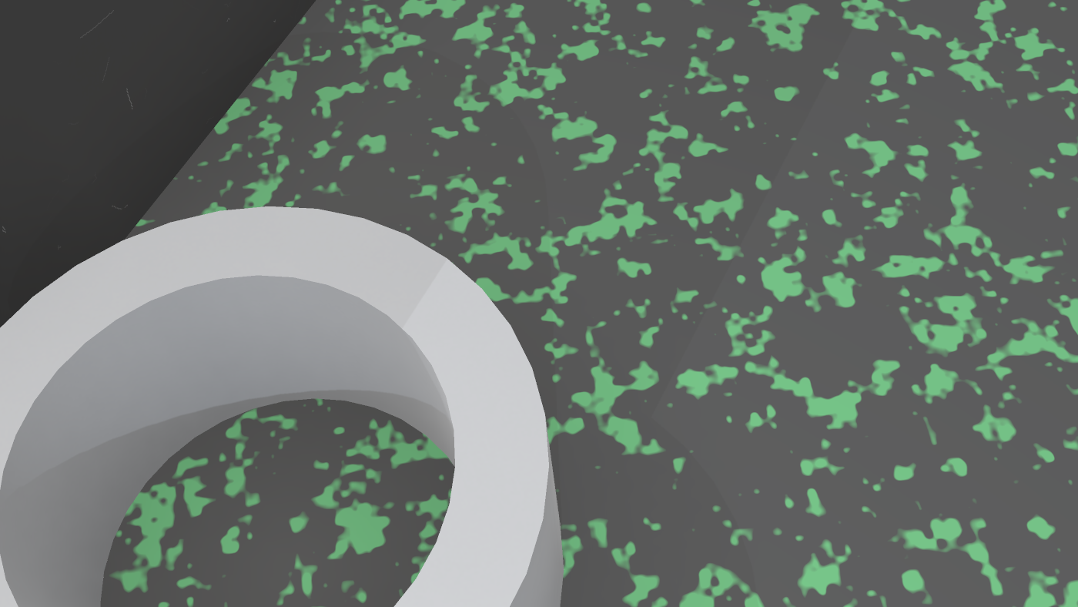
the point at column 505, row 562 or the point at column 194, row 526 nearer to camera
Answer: the point at column 505, row 562
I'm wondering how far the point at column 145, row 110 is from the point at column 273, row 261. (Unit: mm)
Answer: approx. 76mm
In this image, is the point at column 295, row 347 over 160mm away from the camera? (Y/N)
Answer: Y
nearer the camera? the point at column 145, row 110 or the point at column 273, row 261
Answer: the point at column 273, row 261
